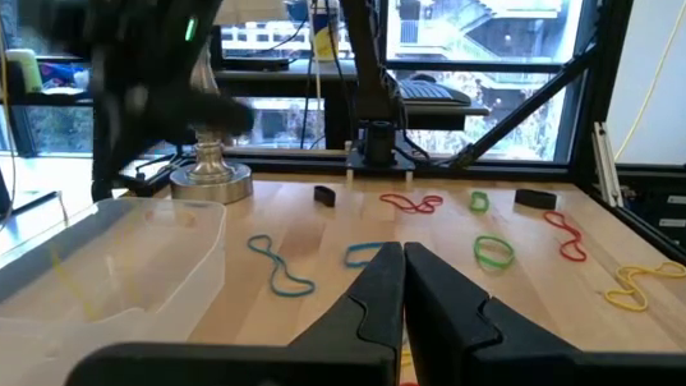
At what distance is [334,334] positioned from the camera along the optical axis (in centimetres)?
6.1

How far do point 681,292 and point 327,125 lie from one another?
0.828m

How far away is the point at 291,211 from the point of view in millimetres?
606

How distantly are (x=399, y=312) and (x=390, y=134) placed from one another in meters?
0.690

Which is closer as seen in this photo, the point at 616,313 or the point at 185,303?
the point at 185,303

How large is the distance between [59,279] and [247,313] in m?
0.213

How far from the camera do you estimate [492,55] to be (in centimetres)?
291.9

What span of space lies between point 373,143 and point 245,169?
23.0cm

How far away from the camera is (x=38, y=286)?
0.419 meters

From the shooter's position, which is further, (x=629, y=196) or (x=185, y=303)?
(x=629, y=196)

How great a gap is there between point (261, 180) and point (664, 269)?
590 millimetres

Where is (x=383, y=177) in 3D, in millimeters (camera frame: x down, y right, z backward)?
(-29, 74, -749)

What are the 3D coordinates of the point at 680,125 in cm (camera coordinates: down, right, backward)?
(-44.2, 222.0, -263.9)

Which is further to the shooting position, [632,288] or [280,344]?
[632,288]

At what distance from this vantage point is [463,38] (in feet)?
9.455

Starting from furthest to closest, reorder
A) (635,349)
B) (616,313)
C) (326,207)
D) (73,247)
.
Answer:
(326,207) → (73,247) → (616,313) → (635,349)

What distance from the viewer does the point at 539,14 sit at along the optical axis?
282.1 centimetres

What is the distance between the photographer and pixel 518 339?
59 millimetres

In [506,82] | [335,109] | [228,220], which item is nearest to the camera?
[228,220]

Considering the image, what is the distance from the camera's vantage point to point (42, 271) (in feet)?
1.463

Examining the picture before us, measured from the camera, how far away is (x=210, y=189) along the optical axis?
0.622 metres

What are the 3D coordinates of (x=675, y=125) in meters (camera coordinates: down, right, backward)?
(-0.442, 2.186, -2.639)

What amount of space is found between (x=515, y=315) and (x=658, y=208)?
84.3 centimetres
